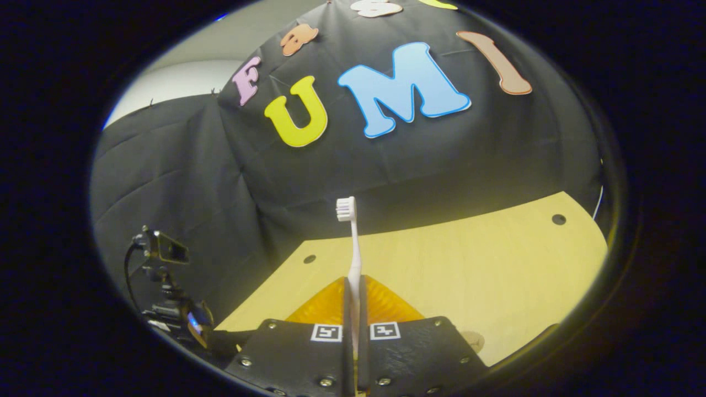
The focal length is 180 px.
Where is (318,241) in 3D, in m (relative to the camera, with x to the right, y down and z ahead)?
(-0.150, 0.185, 0.743)

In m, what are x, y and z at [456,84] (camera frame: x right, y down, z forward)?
(0.284, -0.369, 0.316)

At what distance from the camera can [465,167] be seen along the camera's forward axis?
1.412ft

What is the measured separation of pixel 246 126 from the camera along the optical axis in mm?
744

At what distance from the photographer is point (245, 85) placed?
630mm

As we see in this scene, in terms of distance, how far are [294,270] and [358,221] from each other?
0.322 meters

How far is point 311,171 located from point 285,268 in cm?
44.0

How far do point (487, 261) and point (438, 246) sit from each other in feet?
0.505

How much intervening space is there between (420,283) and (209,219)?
952mm

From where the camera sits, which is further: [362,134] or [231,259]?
[231,259]

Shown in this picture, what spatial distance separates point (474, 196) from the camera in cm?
45.3

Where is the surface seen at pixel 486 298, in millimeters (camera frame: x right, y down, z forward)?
(242, 195, 208)

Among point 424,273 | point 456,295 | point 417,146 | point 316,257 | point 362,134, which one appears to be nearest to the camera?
point 456,295

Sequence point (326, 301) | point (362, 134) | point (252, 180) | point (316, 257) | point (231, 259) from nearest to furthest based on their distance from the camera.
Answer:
point (326, 301), point (362, 134), point (316, 257), point (231, 259), point (252, 180)

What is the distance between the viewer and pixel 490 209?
0.439m

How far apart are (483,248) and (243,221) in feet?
3.431

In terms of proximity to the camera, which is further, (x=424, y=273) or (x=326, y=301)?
(x=424, y=273)

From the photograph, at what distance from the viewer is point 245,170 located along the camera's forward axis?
0.871 meters

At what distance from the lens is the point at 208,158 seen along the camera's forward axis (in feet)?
2.321

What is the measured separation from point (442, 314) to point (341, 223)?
56.1cm

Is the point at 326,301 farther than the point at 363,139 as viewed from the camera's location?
No

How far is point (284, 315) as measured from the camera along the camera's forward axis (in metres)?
0.337

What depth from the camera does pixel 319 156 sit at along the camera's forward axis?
64.6cm
